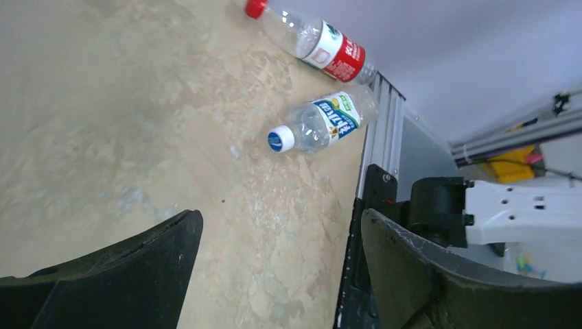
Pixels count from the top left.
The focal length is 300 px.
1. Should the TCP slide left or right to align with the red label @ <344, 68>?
right
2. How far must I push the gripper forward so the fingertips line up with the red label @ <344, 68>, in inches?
13.1 inches
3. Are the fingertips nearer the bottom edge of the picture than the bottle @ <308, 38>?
yes
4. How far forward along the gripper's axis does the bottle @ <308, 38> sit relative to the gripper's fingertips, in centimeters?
32.4 centimeters
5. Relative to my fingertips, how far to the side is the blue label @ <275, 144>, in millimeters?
left 16 millimeters
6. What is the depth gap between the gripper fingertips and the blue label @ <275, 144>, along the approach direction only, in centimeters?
17.4 centimeters
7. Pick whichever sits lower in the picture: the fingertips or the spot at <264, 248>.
the spot at <264, 248>
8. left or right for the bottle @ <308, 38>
right
